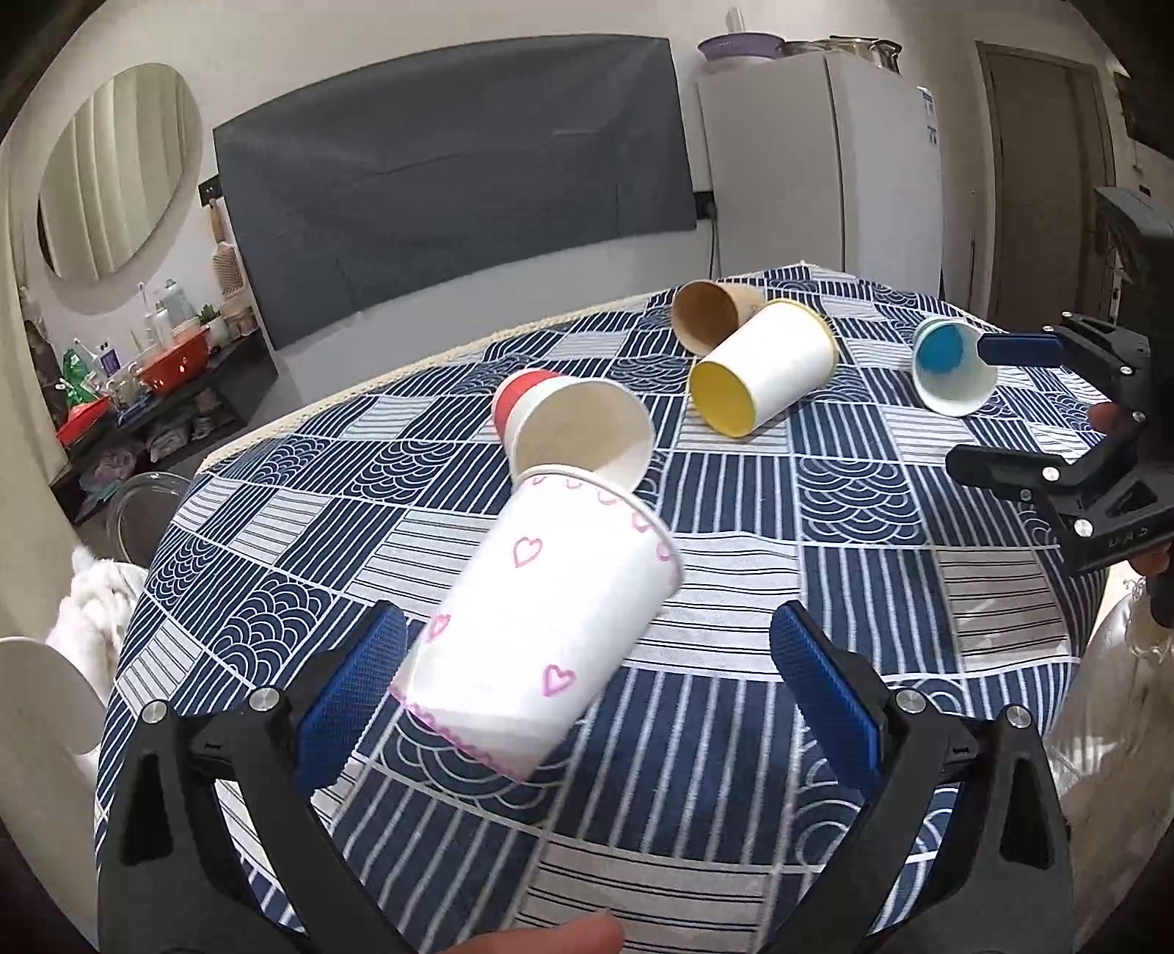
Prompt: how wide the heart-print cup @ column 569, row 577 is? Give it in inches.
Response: The heart-print cup @ column 569, row 577: about 2.2 in.

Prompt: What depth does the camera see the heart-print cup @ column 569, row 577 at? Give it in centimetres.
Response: The depth is 12.8 cm.

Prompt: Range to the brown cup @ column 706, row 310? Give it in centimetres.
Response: 38.6 cm.

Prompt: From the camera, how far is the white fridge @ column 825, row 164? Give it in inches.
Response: 27.6 in.

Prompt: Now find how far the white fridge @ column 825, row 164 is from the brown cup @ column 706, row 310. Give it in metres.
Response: ~0.740 m

